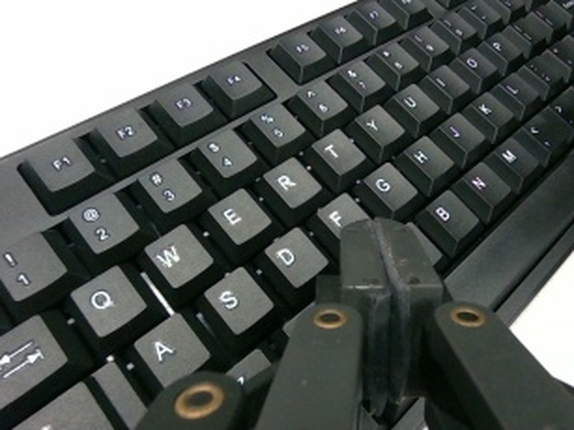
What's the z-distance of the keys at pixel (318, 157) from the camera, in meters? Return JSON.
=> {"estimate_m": 0.127}
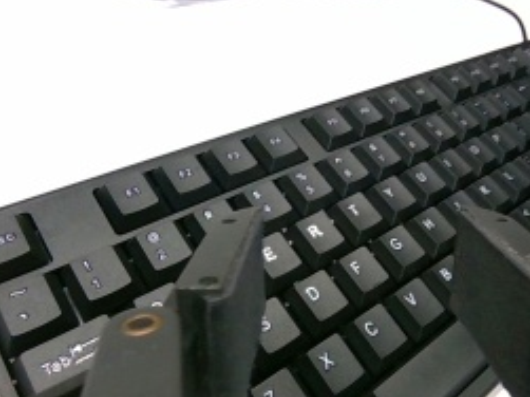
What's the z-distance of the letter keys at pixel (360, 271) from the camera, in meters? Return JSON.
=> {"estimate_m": 0.153}
